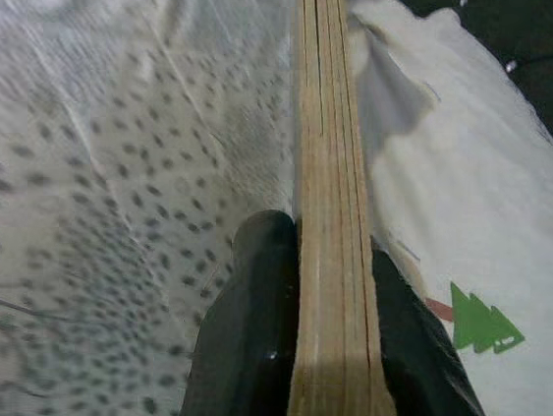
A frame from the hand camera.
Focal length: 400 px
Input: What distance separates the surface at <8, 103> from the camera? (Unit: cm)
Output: 18.6 cm
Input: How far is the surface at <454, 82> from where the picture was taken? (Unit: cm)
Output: 40.0 cm
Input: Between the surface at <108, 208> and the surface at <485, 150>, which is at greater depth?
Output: The surface at <485, 150>
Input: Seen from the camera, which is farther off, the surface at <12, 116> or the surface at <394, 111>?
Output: The surface at <394, 111>
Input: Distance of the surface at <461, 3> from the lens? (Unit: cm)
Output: 86.6 cm
